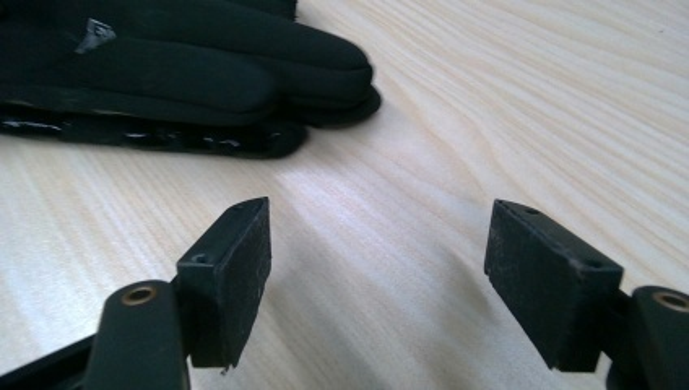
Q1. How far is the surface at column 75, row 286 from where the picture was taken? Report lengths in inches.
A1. 4.3

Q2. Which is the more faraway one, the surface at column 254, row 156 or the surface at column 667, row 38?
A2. surface at column 667, row 38

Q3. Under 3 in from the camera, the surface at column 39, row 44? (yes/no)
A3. no

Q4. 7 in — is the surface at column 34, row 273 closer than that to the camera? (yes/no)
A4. yes

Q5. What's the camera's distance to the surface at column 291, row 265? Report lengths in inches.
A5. 4.5

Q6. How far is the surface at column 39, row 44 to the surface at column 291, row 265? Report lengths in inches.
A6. 4.6

